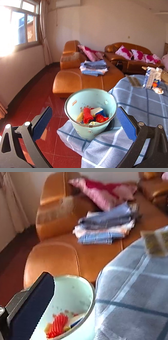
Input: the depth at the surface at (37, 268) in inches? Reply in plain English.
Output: The surface at (37, 268) sits about 43.7 in away.
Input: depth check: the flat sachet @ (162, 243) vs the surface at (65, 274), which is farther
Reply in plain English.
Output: I'd go with the surface at (65, 274).
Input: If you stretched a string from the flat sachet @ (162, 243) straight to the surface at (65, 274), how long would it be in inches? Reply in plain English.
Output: Looks like 26.1 in.
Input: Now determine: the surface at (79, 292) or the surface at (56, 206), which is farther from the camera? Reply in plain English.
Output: The surface at (56, 206), by depth.
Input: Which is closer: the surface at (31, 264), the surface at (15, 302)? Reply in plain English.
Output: The surface at (15, 302) is closer.
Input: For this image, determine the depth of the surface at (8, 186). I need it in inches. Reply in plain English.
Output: It's 96.4 in away.
